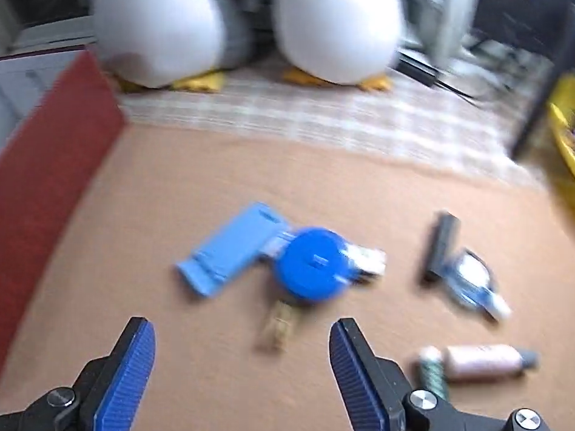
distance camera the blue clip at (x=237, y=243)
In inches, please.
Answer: approximately 10.5 in
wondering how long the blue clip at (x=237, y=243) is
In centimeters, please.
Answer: approximately 8.0 cm
